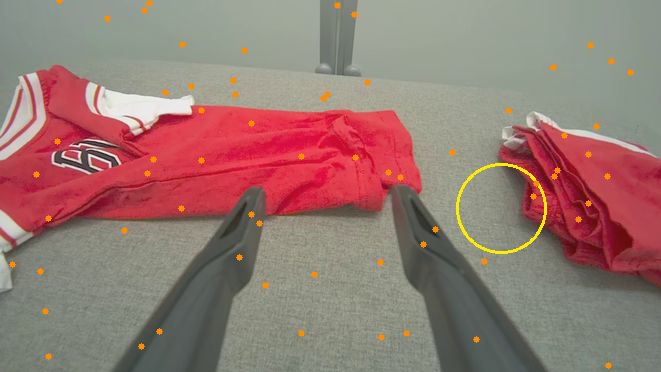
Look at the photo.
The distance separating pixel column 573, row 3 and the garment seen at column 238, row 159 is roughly 698 mm.
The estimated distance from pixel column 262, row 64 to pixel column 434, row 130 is 529 mm.
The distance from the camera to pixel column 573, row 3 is 578 mm.
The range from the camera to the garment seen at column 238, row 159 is 255 mm.
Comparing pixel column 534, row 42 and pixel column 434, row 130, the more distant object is pixel column 534, row 42.
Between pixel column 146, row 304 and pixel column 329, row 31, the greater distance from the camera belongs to pixel column 329, row 31.
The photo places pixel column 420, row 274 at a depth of 86 mm.
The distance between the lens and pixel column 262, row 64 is 737 mm.
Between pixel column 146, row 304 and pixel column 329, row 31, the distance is 633 mm.
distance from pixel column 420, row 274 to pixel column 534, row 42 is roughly 746 mm
